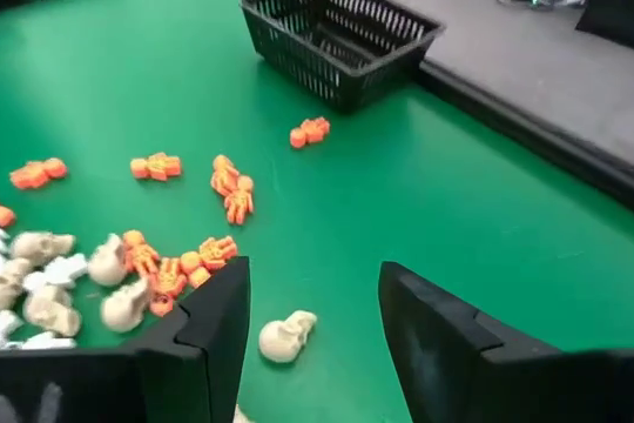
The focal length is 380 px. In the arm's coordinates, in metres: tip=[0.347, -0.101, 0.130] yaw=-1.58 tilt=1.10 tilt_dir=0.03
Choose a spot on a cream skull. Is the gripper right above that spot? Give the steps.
Cream skull: pixel (285, 335)
Where the gripper would land: (314, 391)
Offset right in the picture ≈ -0.013 m
Offset up in the picture ≈ 0.024 m
Picture right, in the arm's axes = (cos(yaw), sin(yaw)) = (cos(-1.58), sin(-1.58)) = (-0.009, -1.000)
Picture up, in the arm's axes = (-sin(yaw), cos(yaw)) = (1.000, -0.009)
Move = offset right · picture right + offset up · picture up = -0.013 · (-0.009, -1.000) + 0.024 · (1.000, -0.009) = (0.024, 0.013) m
Target = tip + move = (0.347, -0.101) + (0.024, 0.013) = (0.371, -0.088) m
Distance to move = √(0.024² + 0.013²) = 0.027 m
Lined up (within 0.02 m)? 0.027 ≥ 0.02, so no
